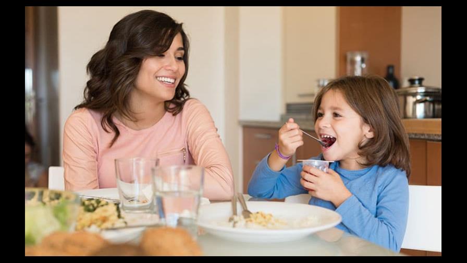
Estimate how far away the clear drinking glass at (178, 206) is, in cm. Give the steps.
Edge pixels: (194, 165), (194, 238)
Actual span ≈ 10.4 cm
Span in pixels = 238 - 165 = 73 px
Focal length ≈ 530 px
Depth = focal length · actual span / span in pixels = 530 · 10.4 / 73 = 75.5 cm
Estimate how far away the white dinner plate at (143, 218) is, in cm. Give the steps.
Edge pixels: (82, 198), (207, 199)
Actual span ≈ 18.0 cm
Span in pixels = √((207 - 82)² + (199 - 198)²) = 125 px
Depth = focal length · actual span / span in pixels = 530 · 18.0 / 125 = 76.3 cm
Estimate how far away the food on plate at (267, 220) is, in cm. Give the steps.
Edge pixels: (219, 220), (317, 224)
Actual span ≈ 15.9 cm
Span in pixels = √((317 - 219)² + (224 - 220)²) = 98 px
Depth = focal length · actual span / span in pixels = 530 · 15.9 / 98 = 86.0 cm
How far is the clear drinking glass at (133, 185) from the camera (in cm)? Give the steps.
Edge pixels: (136, 157), (136, 212)
Actual span ≈ 10.0 cm
Span in pixels = 212 - 157 = 55 px
Depth = focal length · actual span / span in pixels = 530 · 10.0 / 55 = 96.4 cm
